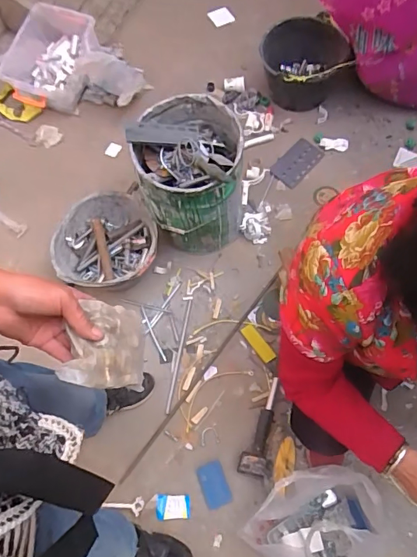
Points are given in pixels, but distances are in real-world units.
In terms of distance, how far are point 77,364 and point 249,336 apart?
0.875 meters

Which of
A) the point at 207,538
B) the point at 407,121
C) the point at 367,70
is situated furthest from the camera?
the point at 407,121

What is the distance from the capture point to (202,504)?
3.735 feet

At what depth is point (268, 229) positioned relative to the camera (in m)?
1.432

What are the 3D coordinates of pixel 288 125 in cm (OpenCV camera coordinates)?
(29.2, -54.2, 160.7)

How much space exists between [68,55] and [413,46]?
122.2cm

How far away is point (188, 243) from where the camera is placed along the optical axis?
1.404 metres

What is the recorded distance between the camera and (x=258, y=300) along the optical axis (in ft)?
4.391

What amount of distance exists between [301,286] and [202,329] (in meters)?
0.683

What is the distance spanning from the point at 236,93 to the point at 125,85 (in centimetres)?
43.0

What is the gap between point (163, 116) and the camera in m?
1.246

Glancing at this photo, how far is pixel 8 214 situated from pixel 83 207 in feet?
1.424

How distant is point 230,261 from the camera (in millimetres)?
1415

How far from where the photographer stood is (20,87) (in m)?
1.714

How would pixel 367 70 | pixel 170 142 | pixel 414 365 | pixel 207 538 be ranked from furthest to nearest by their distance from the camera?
1. pixel 367 70
2. pixel 170 142
3. pixel 207 538
4. pixel 414 365

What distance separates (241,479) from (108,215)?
843 mm

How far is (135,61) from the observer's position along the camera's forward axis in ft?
6.883

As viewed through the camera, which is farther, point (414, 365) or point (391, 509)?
point (391, 509)

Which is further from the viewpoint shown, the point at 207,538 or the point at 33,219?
the point at 33,219

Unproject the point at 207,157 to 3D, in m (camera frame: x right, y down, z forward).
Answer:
(0.003, -0.308, 1.168)

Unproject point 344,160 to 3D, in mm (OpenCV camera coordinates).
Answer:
(474, -405, 1532)

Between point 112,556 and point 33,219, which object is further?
point 33,219

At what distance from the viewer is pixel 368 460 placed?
2.333 ft
